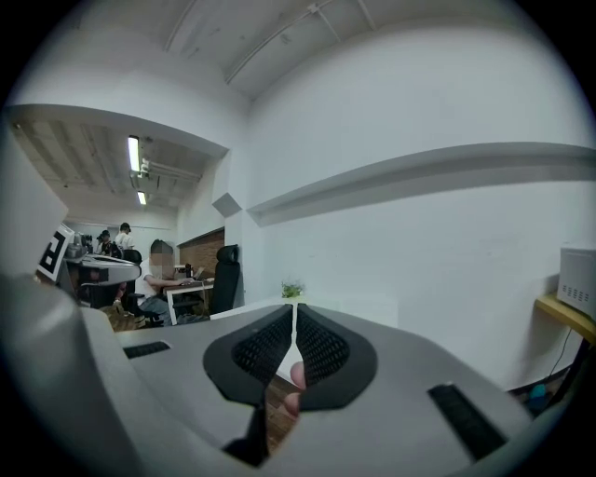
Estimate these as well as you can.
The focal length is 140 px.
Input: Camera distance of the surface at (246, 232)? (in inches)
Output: Roughly 47.8 inches.
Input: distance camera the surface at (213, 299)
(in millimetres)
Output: The depth is 1130 millimetres.
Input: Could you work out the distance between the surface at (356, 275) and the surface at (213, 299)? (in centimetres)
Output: Just about 124.1 centimetres.
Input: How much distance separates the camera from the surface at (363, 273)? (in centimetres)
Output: I'd estimate 73.8 centimetres.
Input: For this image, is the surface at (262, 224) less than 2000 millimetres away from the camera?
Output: Yep
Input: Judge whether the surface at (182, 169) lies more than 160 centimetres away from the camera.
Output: Yep
